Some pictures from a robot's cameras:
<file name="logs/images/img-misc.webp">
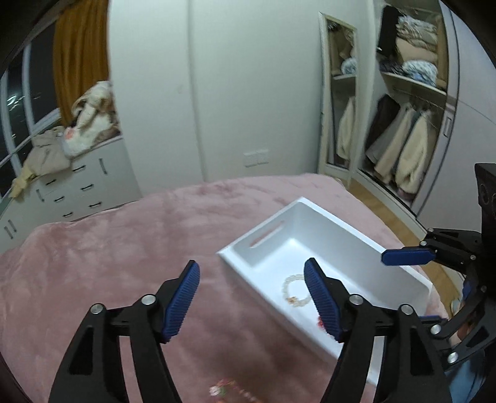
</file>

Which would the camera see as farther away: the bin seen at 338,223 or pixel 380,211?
Comparing how far the bin seen at 338,223 and pixel 380,211 are from the camera, the farther is pixel 380,211.
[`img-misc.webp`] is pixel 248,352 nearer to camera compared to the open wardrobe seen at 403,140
yes
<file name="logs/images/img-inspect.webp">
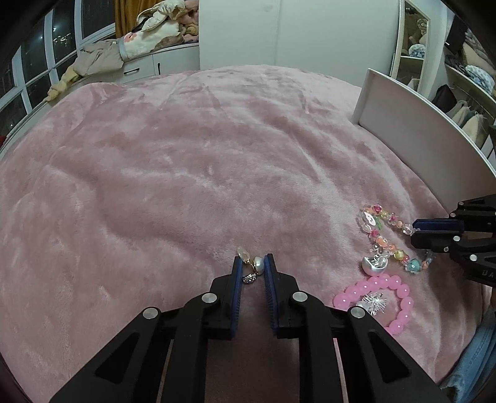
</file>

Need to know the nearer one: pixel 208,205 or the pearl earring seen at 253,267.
Checking pixel 208,205 against the pearl earring seen at 253,267, the one with less depth is the pearl earring seen at 253,267.
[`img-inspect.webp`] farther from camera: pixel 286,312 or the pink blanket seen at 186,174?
Between pixel 286,312 and the pink blanket seen at 186,174, the one lying at greater depth is the pink blanket seen at 186,174.
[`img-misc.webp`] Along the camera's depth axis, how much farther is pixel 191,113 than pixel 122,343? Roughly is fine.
The distance from the camera to pixel 191,113 exceeds that to pixel 122,343 by 59 cm.
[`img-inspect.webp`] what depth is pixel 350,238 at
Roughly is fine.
Relative to the camera, pixel 350,238 sits at a depth of 14 cm.
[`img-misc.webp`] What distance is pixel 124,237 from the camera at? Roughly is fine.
Looking through the camera, pixel 124,237 is about 38 cm away.
